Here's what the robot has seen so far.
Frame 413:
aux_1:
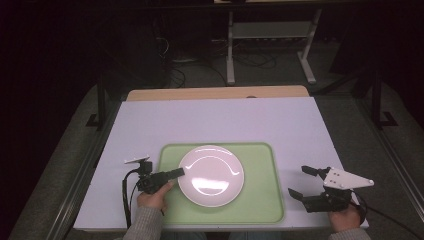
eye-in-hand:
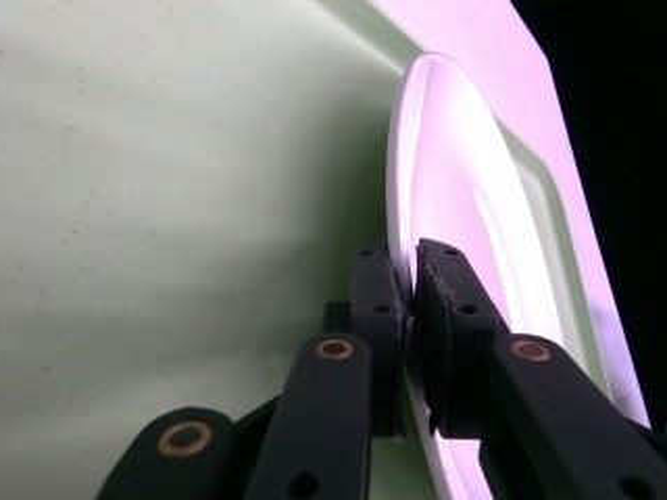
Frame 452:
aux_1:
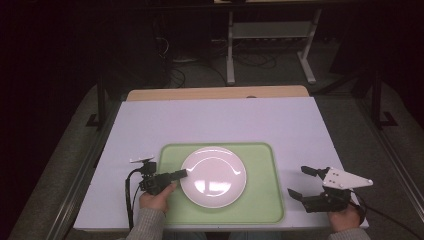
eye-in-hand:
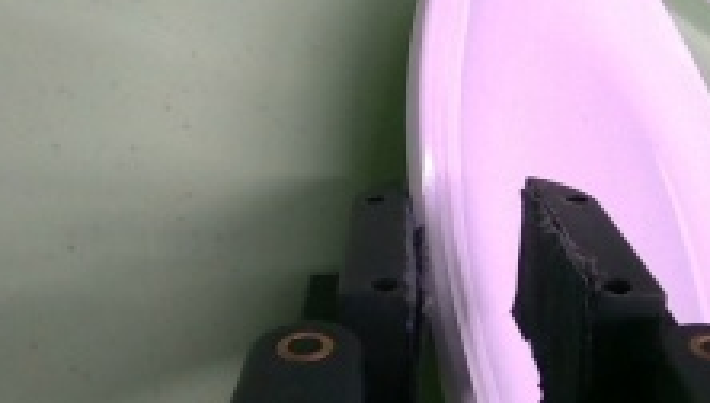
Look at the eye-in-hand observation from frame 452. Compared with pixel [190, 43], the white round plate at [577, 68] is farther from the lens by 0.086 meters.
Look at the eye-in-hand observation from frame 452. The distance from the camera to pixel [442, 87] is 0.102 meters.
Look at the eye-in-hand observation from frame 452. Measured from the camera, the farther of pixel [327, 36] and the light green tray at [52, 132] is pixel [327, 36].
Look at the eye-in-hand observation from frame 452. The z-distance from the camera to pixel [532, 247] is 0.095 meters.
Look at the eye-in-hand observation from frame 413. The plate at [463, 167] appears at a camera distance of 0.223 meters.
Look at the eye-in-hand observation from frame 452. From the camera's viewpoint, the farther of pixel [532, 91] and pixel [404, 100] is pixel [532, 91].
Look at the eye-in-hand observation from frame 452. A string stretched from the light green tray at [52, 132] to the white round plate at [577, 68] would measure 0.154 meters.
